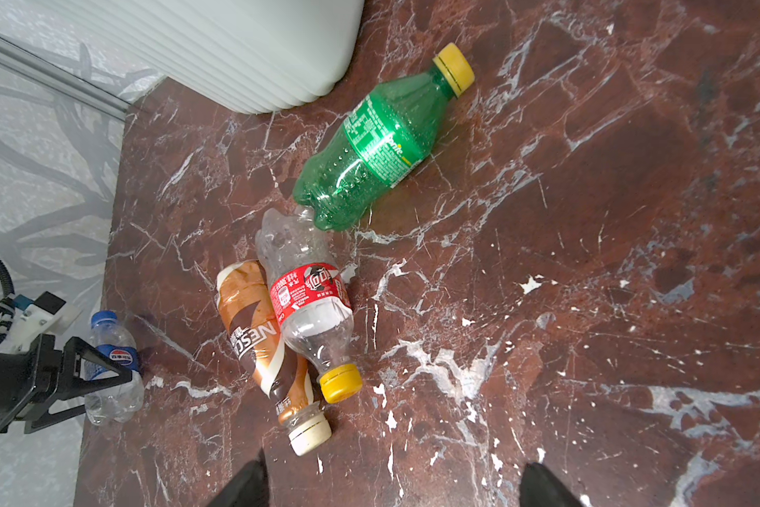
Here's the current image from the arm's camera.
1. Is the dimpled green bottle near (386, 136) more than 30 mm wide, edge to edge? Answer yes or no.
Yes.
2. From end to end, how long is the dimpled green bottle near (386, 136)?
15.1 cm.
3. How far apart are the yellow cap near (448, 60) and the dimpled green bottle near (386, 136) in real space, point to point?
6.4 cm.
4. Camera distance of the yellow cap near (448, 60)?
24.2 cm.
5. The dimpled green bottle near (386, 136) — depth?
24.8 cm.
